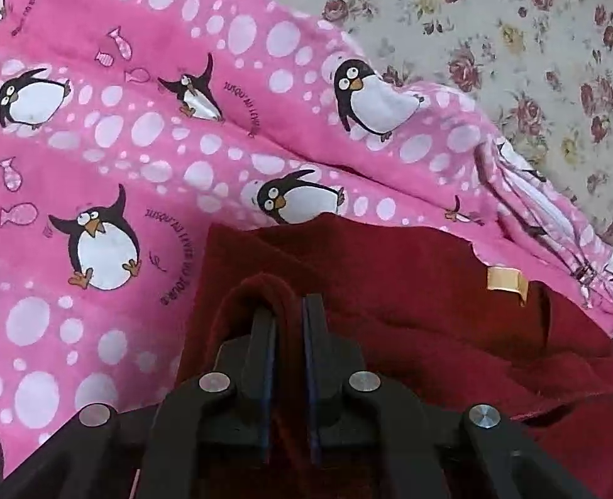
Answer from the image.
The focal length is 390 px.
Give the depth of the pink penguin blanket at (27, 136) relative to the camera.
6.7 in

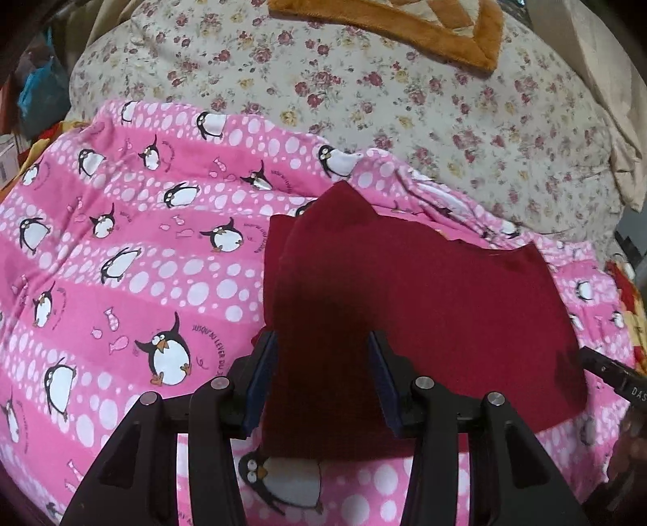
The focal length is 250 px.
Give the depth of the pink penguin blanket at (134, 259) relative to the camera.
7.5 in

